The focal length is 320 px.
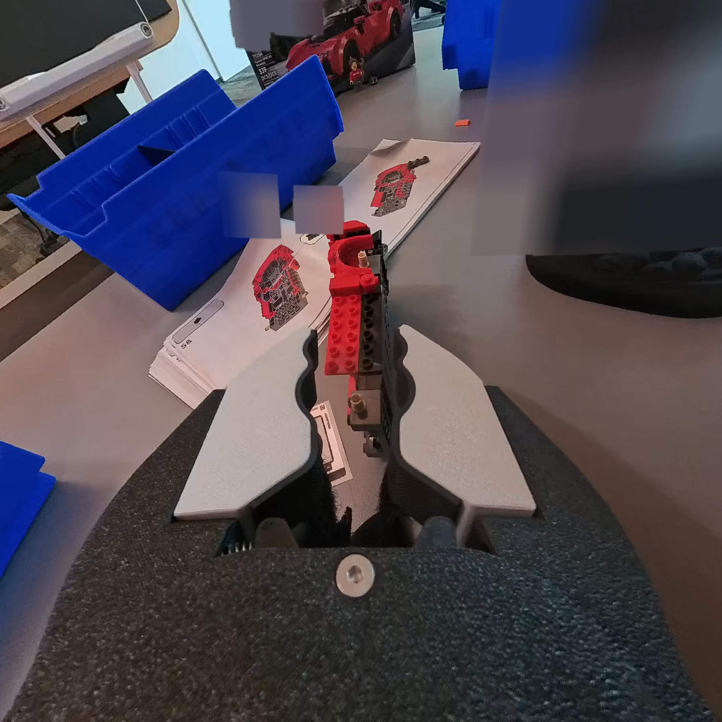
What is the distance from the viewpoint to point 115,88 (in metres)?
1.264

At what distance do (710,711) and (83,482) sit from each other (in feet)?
1.074

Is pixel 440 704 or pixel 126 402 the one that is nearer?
pixel 440 704

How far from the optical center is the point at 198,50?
11.775ft

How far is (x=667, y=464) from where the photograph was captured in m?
0.147

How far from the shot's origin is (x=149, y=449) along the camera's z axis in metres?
0.226

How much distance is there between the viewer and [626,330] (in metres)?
0.185

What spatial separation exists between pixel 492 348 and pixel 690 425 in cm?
9.4

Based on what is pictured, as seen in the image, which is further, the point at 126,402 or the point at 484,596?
the point at 126,402

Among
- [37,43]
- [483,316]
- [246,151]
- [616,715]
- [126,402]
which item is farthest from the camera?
[37,43]

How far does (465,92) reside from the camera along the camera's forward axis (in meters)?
0.421

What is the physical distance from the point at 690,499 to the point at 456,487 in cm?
14.1

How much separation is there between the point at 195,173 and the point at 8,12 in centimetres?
29.5

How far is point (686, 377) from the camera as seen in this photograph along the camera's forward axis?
0.539 ft

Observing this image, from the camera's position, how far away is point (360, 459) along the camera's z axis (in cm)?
18.3

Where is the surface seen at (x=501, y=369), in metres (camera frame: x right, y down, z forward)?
(0.083, 0.004, 0.192)

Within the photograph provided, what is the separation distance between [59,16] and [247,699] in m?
0.602

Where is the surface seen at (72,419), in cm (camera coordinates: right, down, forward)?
(-23.7, 4.7, 26.2)

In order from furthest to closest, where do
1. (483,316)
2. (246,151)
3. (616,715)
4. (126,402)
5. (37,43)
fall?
(37,43) > (246,151) > (126,402) > (483,316) > (616,715)

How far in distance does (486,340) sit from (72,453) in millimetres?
310

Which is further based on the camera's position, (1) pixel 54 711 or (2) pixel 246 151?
(2) pixel 246 151

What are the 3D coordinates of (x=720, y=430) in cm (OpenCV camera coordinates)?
(16.2, 3.1, 14.9)

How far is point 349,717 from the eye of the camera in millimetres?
39
